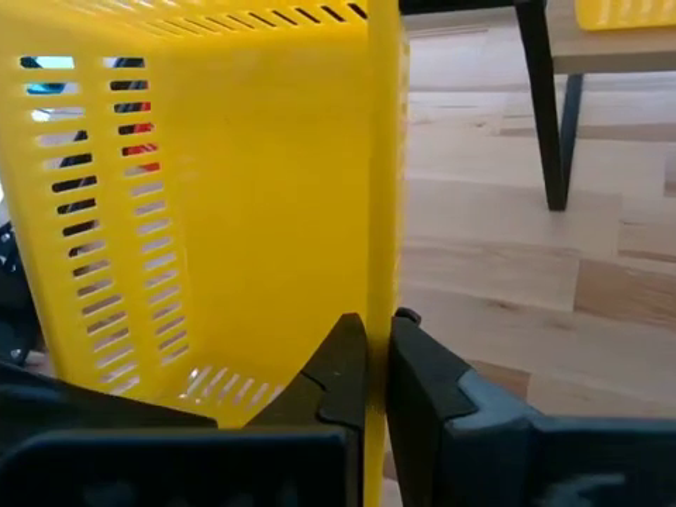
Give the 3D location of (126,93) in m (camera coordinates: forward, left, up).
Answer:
(0.169, 0.080, 0.060)

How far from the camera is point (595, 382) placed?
281 millimetres

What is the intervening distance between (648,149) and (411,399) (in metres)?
0.34

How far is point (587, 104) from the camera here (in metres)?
0.36

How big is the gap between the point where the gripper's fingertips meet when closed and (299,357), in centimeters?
8.6

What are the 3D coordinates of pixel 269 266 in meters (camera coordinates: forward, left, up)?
(0.185, 0.028, -0.005)

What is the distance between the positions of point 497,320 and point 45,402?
26.7 centimetres

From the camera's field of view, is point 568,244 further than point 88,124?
Yes

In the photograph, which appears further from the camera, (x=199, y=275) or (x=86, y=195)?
(x=199, y=275)

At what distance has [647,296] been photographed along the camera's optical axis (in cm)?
29.1

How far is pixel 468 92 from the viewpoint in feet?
1.32

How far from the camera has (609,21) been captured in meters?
0.19

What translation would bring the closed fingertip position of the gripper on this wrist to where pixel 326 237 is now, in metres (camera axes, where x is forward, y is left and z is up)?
(0.067, 0.013, 0.025)

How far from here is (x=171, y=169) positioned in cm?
18.5

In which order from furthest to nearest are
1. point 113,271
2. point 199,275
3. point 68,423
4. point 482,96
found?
point 482,96 > point 199,275 > point 113,271 > point 68,423

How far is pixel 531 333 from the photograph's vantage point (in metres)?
0.30

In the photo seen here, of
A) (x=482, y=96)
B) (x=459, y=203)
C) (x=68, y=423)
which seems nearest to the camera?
(x=68, y=423)

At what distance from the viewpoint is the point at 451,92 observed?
408 mm

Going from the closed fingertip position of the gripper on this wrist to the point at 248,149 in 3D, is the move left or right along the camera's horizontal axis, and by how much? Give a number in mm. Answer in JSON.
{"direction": "left", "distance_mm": 43}

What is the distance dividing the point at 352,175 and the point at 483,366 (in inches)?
7.68

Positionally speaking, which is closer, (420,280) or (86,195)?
(86,195)

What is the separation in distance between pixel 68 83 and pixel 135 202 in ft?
0.15

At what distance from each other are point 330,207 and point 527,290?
0.20 m

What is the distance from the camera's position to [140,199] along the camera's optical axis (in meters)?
0.18

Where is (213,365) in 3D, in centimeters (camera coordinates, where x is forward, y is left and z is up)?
(19.7, 5.4, -4.9)

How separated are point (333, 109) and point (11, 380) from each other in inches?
5.49

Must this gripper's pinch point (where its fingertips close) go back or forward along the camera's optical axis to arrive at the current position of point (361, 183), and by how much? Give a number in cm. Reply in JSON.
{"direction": "forward", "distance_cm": 5.9}
